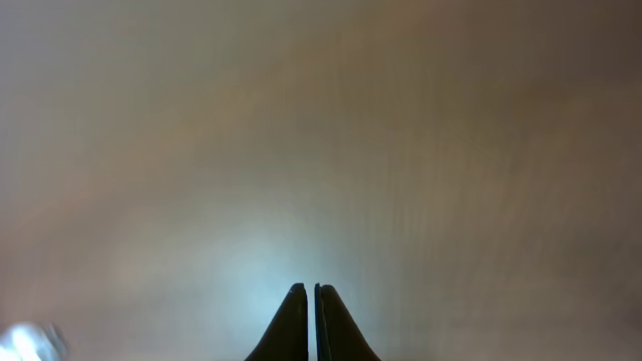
the spot at pixel (79, 229) depth estimate (metres) = 0.42
the spot at pixel (420, 46) depth estimate (metres) = 0.21
the spot at pixel (616, 255) depth estimate (metres) = 0.14
the spot at pixel (211, 29) depth estimate (metres) = 0.29
the spot at pixel (469, 305) depth estimate (metres) = 0.16
